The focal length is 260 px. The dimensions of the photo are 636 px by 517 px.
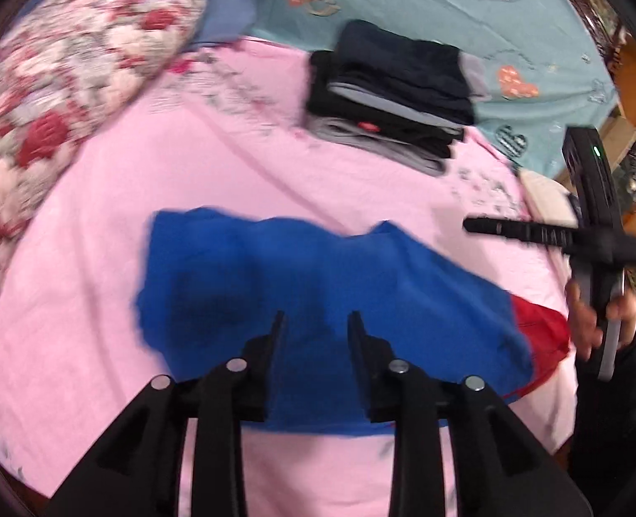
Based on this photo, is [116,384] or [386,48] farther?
[386,48]

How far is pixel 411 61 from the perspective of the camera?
0.262 meters

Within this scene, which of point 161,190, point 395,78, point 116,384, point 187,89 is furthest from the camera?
point 187,89

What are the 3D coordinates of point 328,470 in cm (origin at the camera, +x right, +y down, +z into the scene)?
(0.7, 15.0, 13.5)

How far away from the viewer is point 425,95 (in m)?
0.264

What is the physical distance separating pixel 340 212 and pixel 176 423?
25.7 centimetres

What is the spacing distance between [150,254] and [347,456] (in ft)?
0.652

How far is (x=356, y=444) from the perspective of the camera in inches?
6.00

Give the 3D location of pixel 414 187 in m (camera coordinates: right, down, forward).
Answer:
(0.147, -0.108, 0.359)

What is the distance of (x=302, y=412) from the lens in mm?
143

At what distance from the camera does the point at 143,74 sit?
0.231 m

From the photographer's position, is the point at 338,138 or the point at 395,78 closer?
the point at 395,78

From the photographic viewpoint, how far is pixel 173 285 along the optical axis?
144mm

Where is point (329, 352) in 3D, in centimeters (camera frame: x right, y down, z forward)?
(0.8, 6.3, 16.4)

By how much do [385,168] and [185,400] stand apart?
36.7 cm

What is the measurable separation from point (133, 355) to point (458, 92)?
17.99 inches

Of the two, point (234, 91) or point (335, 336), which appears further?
point (234, 91)

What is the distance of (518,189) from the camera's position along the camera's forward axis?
56.7cm

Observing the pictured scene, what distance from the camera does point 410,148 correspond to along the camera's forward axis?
0.359 m

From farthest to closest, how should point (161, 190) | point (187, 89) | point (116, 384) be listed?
point (187, 89) → point (161, 190) → point (116, 384)

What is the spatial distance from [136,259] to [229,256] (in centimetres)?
9.7

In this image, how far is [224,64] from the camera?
0.336 m

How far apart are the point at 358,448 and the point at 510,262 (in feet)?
1.391
